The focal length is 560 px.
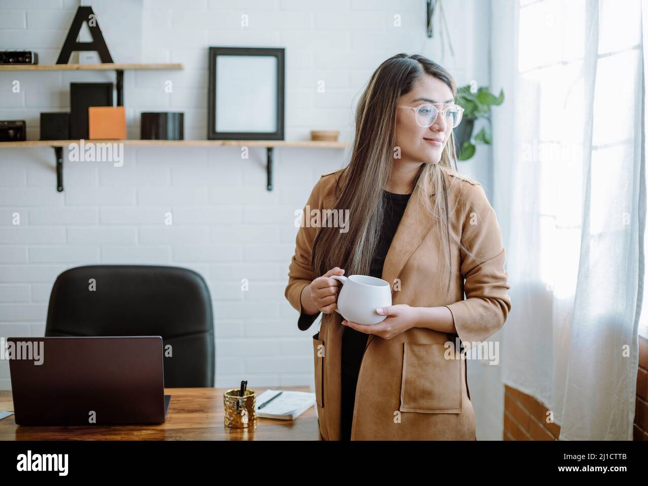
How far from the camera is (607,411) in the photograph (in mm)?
1396

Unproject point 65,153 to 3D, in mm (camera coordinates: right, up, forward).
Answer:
(-1139, 396, 2462)

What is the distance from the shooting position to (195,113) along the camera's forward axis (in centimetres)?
250

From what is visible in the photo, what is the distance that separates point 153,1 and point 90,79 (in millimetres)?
438

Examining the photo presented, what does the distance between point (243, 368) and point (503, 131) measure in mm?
1529

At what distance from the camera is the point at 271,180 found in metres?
2.52

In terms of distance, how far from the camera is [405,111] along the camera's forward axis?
4.09 ft

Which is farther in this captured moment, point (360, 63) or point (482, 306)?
point (360, 63)

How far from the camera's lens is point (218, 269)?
8.36 ft

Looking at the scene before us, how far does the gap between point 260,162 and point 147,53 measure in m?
0.69

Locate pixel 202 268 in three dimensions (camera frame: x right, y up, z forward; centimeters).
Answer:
(-55, -12, 254)

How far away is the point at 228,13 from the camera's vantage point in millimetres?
2459

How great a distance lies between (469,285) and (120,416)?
2.65ft

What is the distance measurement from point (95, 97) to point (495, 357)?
6.76ft

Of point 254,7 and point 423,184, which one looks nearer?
point 423,184

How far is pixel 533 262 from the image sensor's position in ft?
6.42

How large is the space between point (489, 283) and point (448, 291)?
87 mm

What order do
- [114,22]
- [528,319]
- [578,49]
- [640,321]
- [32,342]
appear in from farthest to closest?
[114,22] → [528,319] → [578,49] → [640,321] → [32,342]

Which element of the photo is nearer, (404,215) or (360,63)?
(404,215)

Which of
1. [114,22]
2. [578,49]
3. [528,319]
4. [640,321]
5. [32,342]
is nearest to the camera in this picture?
[32,342]

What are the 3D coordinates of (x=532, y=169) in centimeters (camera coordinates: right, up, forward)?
(73, 25, 194)

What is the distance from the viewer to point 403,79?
4.13 ft

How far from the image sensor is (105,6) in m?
2.40
